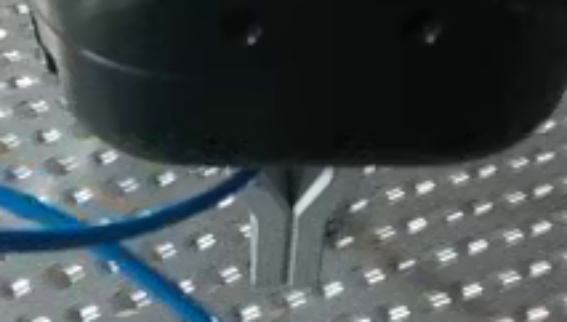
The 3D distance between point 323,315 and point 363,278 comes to 22 mm.
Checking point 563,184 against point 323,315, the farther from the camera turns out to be point 563,184.
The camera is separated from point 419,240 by 265 mm.
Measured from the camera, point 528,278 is 263 mm away.
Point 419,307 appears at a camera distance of 244 mm.
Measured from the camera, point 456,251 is 266 mm away.
